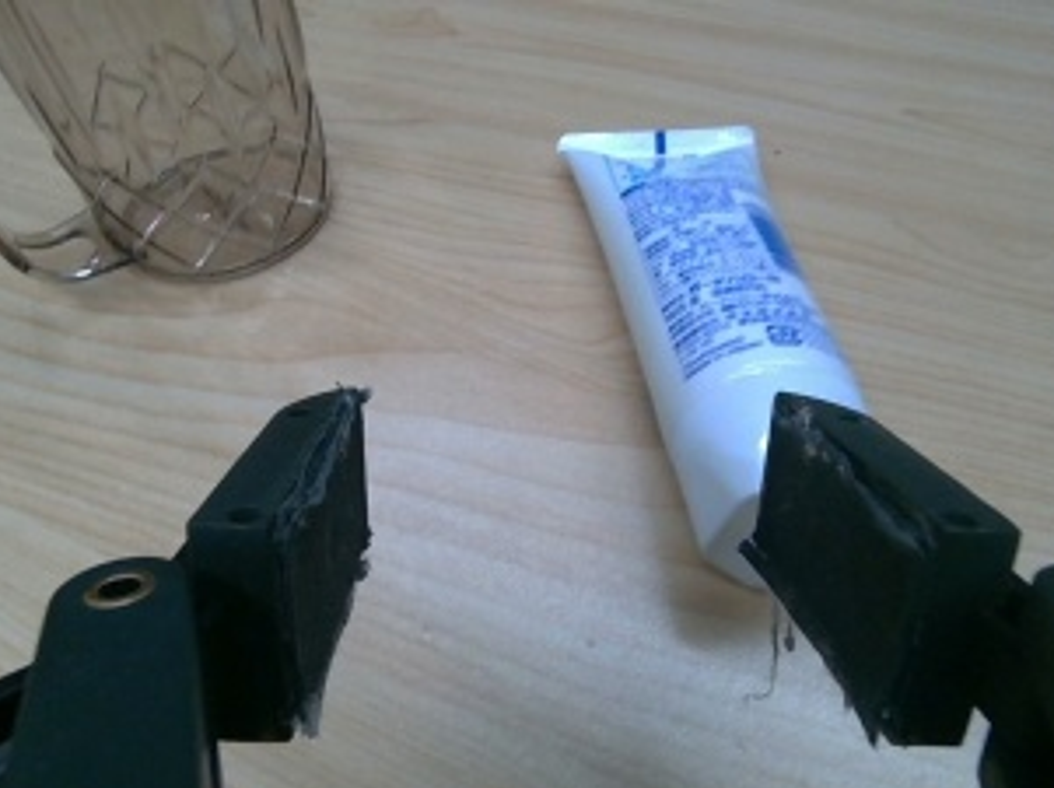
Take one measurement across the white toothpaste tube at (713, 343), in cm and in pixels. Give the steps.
Real size ≈ 3.8 cm
Opposite edges: (647, 367), (818, 306)
Size in pixels = √((818 − 647)² + (367 − 306)²) = 182 px
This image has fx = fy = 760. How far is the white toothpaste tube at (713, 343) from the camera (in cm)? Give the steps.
Depth = focal length × real size / size in pixels = 760 × 3.8 / 182 = 15.9 cm
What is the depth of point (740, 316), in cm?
15.3
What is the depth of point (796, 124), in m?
0.258
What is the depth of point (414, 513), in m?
0.174
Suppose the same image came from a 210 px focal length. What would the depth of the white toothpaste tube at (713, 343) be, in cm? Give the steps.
Depth = focal length × real size / size in pixels = 210 × 3.8 / 182 = 4.4 cm
